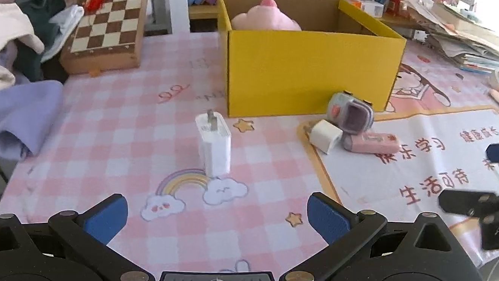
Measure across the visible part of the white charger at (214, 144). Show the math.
True size ≈ 6.9 cm
Edges: (211, 110), (218, 176)
Size in pixels = √((218 − 211)² + (176 − 110)²) = 66 px
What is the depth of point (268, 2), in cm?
33.2
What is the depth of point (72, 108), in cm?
39.2
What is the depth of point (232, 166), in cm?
30.1
